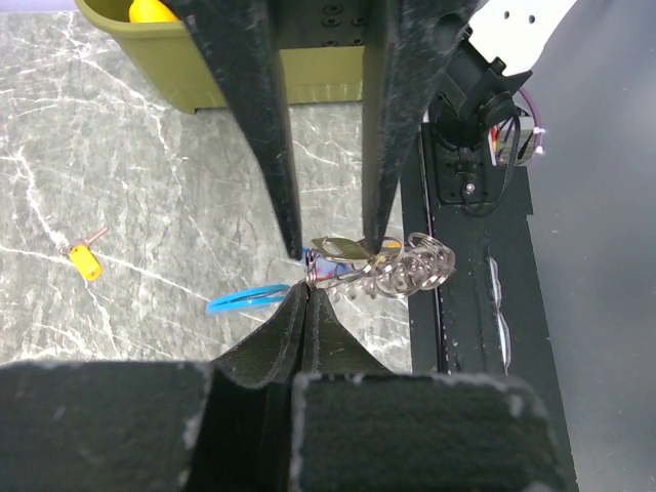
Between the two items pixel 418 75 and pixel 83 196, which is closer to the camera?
pixel 418 75

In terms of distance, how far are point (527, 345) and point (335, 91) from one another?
1.233 ft

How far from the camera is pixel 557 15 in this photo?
13.16 inches

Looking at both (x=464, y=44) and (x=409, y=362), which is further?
(x=409, y=362)

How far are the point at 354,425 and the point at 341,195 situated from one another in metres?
0.480

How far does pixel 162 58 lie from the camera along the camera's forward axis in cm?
42.9

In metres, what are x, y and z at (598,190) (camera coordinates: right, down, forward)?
(0.337, -0.073, 0.493)

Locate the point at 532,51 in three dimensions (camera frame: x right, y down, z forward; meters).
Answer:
(0.185, -0.177, 0.356)

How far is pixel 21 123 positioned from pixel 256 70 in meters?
0.624

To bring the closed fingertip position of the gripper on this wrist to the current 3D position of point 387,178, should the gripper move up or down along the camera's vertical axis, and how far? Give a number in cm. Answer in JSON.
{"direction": "up", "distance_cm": 3.9}

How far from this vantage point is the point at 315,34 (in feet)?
0.460

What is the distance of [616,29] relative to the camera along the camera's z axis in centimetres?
56.7

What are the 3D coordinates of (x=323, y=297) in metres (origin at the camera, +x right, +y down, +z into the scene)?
(-0.001, 0.016, 0.132)

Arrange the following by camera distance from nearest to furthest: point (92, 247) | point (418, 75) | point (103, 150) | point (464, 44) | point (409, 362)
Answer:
1. point (418, 75)
2. point (464, 44)
3. point (409, 362)
4. point (92, 247)
5. point (103, 150)

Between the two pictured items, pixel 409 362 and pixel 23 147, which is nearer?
pixel 409 362

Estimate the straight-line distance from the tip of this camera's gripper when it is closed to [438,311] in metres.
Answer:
0.341

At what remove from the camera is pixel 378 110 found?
11.3 cm

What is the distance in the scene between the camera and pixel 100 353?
45.4 cm

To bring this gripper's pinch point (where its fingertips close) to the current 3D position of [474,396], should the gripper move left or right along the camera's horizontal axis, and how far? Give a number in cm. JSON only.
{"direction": "right", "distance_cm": 1.8}

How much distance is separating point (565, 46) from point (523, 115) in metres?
0.142

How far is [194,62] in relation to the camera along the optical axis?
1.418 feet

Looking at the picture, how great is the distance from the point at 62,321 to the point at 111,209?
0.146m

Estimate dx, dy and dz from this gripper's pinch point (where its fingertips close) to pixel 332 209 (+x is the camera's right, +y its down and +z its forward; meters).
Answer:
(0.013, -0.066, 0.349)

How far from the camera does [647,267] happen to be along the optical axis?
463mm

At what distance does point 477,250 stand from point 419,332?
0.120m

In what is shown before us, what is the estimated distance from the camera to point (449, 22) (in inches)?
3.60

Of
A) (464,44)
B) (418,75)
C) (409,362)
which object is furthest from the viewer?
(409,362)
